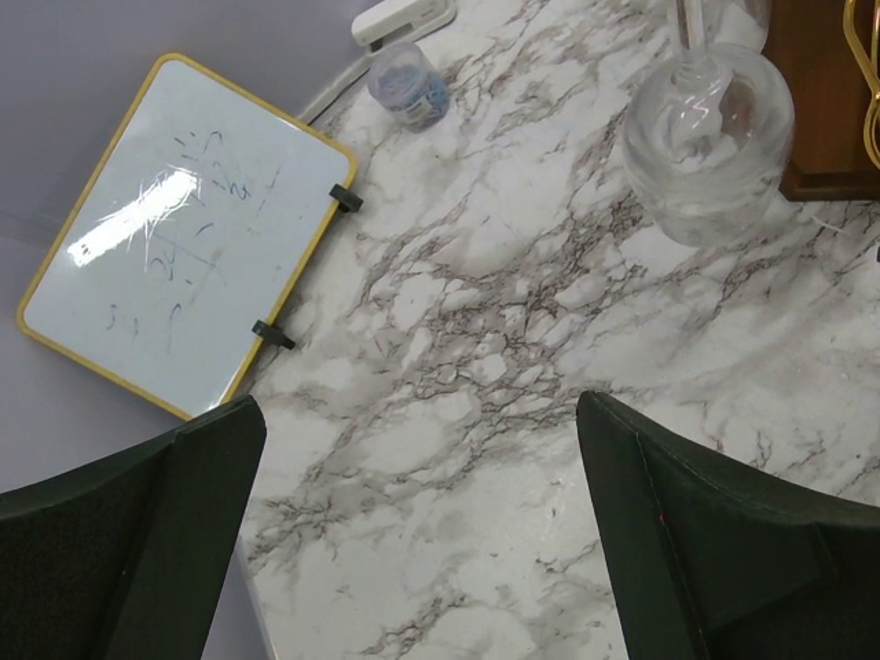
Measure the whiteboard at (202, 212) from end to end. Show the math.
True span: about 29.6 cm
Edges: (111, 377), (264, 103)
Span in pixels = sqrt((264 - 111)^2 + (377 - 103)^2) = 314 px
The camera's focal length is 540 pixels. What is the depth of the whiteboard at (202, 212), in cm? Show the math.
Depth = focal length * true span / span in pixels = 540 * 29.6 / 314 = 50.9 cm
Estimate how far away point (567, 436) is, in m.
0.39
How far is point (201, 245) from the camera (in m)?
0.51
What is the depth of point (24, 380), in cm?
47.1
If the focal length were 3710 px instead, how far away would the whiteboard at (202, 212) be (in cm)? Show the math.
Depth = focal length * true span / span in pixels = 3710 * 29.6 / 314 = 349.7 cm
